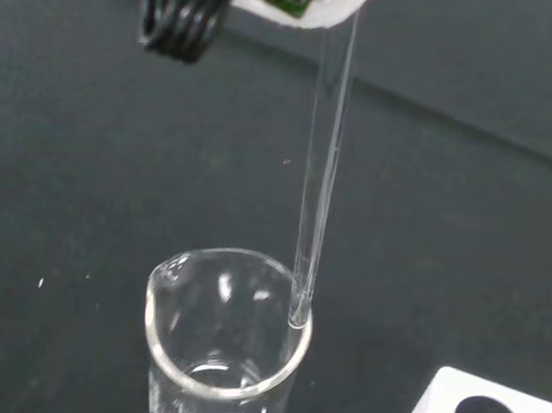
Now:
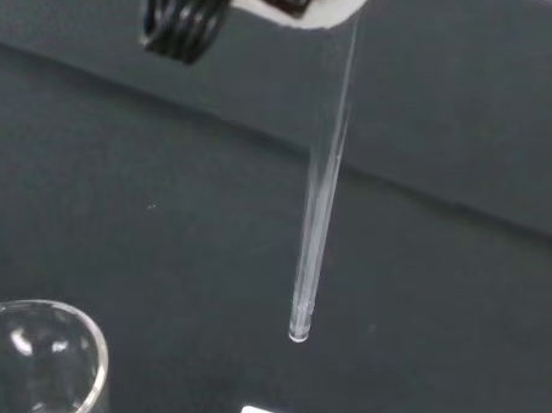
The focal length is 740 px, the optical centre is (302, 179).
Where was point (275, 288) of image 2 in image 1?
[416, 249]
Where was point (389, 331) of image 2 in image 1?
[534, 297]
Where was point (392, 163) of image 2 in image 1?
[521, 127]
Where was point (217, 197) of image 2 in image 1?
[349, 154]
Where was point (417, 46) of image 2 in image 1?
[536, 8]
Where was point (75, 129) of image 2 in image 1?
[204, 78]
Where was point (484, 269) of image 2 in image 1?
out of view
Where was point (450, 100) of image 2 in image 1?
out of view
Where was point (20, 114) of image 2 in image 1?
[149, 61]
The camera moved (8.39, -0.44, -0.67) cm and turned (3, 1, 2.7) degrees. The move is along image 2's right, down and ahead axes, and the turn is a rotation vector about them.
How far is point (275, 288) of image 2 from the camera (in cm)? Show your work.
Match in image 1: (416, 249)
Lens distortion: small
With the camera's turn undone = (416, 249) rotated by (-3, -1, -2.7) degrees = (408, 283)
Parallax in x = 408 - 275 = 133 px
Pixels from centre = 408 - 302 = 106 px
Depth = (focal length * move right - pixels from centre * move ahead) / parallax = (740 * 8.39 - 106 * (-0.67)) / 133 = (6208.6 - (-71.02)) / 133 = 6279.62 / 133 = 47.2 cm
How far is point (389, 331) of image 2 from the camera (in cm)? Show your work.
Match in image 1: (534, 297)
Lens distortion: small
With the camera's turn undone = (534, 297) rotated by (-3, -1, -2.7) degrees = (528, 325)
Parallax in x = 528 - 389 = 139 px
Pixels from centre = 528 - 302 = 226 px
Depth = (focal length * move right - pixels from centre * move ahead) / parallax = (740 * 8.39 - 226 * (-0.67)) / 139 = (6208.6 - (-151.42)) / 139 = 6360.02 / 139 = 45.8 cm
